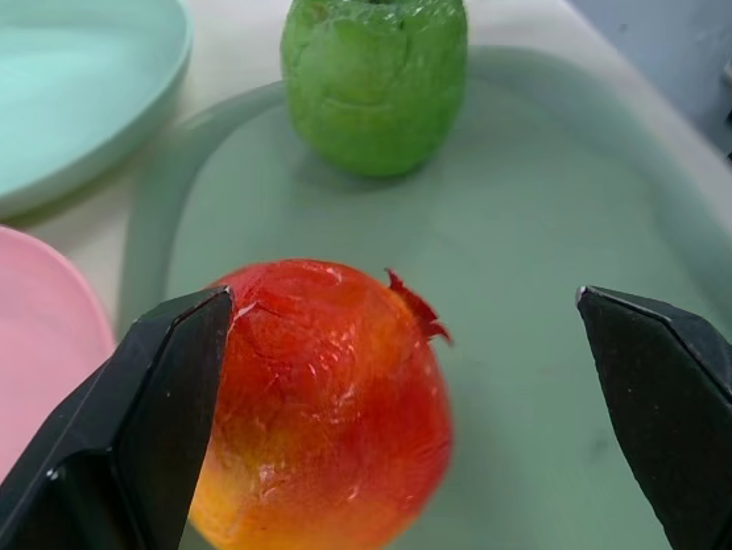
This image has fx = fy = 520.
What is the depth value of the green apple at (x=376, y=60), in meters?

0.154 m

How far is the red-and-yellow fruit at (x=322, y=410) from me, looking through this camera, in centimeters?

9.9 cm

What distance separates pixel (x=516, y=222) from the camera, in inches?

7.2 in

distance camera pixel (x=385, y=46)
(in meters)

0.154 m

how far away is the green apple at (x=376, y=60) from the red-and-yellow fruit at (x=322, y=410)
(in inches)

4.2 in

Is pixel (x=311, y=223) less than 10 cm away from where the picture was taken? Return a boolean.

false

